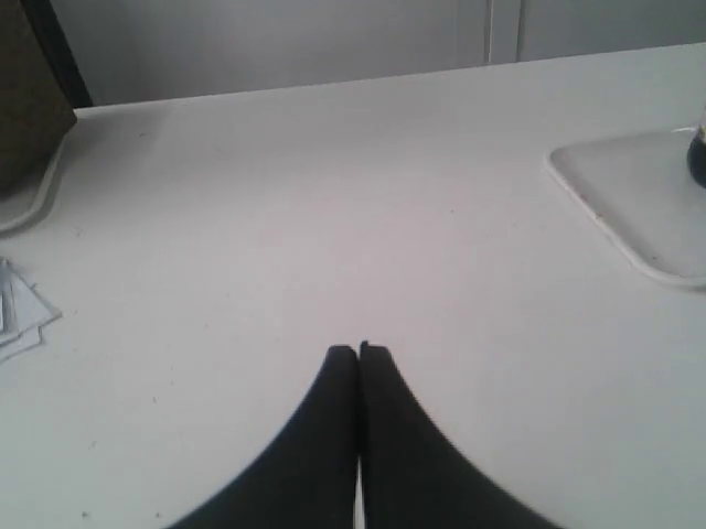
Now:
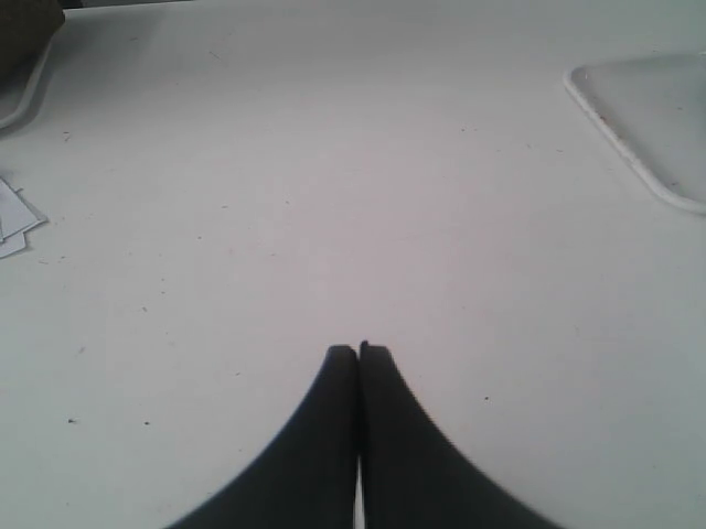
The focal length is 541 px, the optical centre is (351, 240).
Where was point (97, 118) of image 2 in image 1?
[108, 212]
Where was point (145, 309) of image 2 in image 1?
[153, 401]
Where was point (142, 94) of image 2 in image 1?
[150, 187]
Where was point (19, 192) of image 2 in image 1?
[34, 287]
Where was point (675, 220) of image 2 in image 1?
[658, 294]
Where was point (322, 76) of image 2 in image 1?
[319, 164]
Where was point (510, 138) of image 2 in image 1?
[497, 218]
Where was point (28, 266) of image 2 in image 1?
[41, 361]
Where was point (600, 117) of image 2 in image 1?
[580, 196]
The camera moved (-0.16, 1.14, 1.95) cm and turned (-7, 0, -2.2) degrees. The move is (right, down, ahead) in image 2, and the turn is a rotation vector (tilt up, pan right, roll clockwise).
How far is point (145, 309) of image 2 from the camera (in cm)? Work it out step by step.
Match in image 1: (153, 401)
Lens distortion: small
Without the rotation = (153, 401) rotated by (7, 0, 2.2) degrees = (154, 324)
Shift in y = 324 - 309 = 15 px
Pixels from centre = 324 - 240 = 84 px
Depth = (focal length * move down - pixels from centre * move ahead) / shift = (541 * 1.14 - 84 * 1.95) / 15 = (616.74 - 163.8) / 15 = 452.94 / 15 = 30.2 cm
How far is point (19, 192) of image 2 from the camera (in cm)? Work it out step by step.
Match in image 1: (34, 287)
Lens distortion: small
Without the rotation = (34, 287) rotated by (7, 0, 2.2) degrees = (34, 209)
Shift in y = 209 - 192 = 17 px
Pixels from centre = 209 - 240 = -31 px
Depth = (focal length * move down - pixels from centre * move ahead) / shift = (541 * 1.14 - (-31) * 1.95) / 17 = (616.74 - (-60.45)) / 17 = 677.19 / 17 = 39.8 cm
